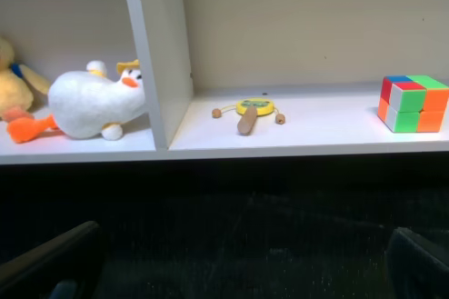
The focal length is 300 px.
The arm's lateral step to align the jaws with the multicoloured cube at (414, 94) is 17.0 cm right.
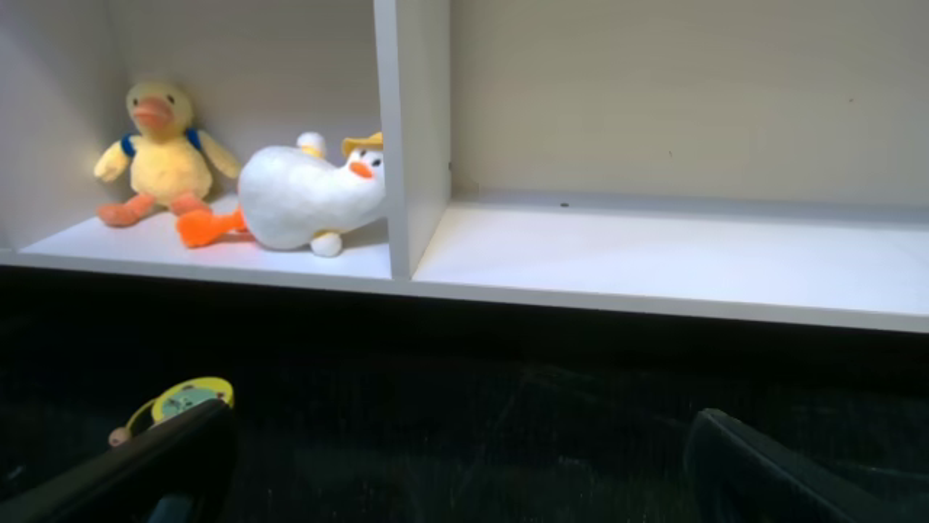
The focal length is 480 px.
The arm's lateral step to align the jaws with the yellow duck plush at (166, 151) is 26.8 cm left.
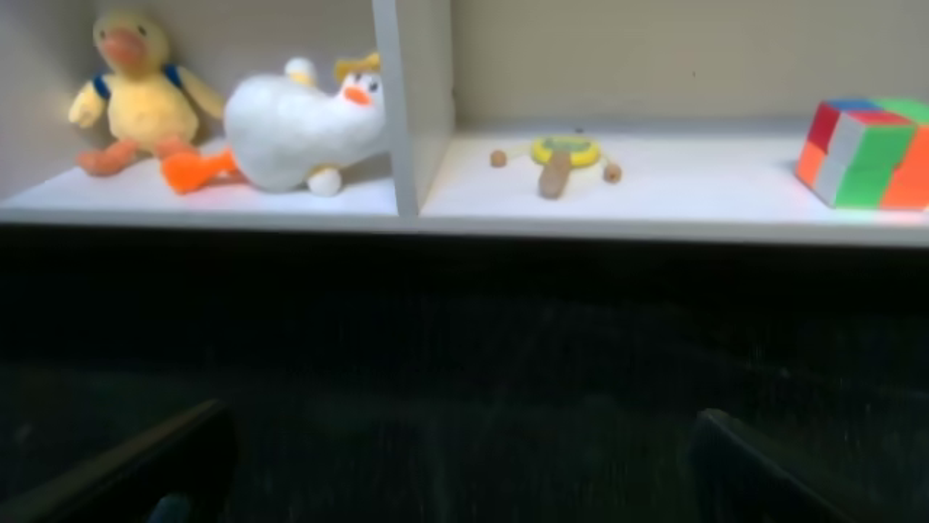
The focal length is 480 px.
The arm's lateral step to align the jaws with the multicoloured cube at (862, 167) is 22.3 cm right.
